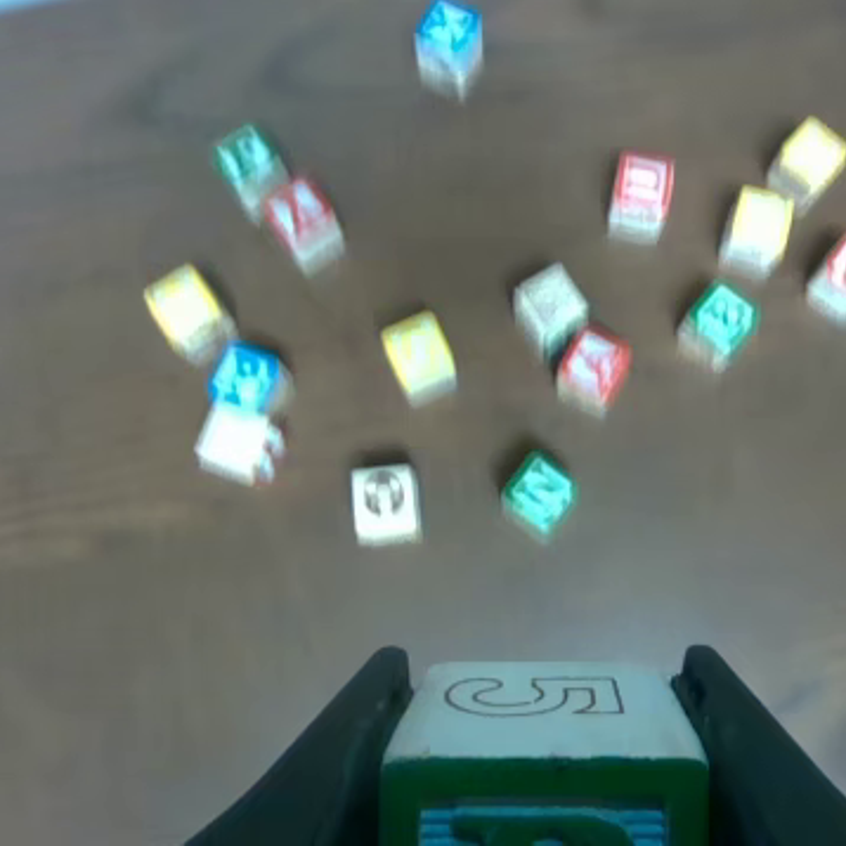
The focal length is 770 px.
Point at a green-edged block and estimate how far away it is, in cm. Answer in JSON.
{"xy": [542, 752], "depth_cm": 6.9}
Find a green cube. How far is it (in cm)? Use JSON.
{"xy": [542, 490], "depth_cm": 38.8}
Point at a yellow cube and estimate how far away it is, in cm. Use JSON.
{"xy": [417, 348], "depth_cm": 40.1}
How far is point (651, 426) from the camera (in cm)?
42.7
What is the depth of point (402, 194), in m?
0.451
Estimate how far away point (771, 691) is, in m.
0.400
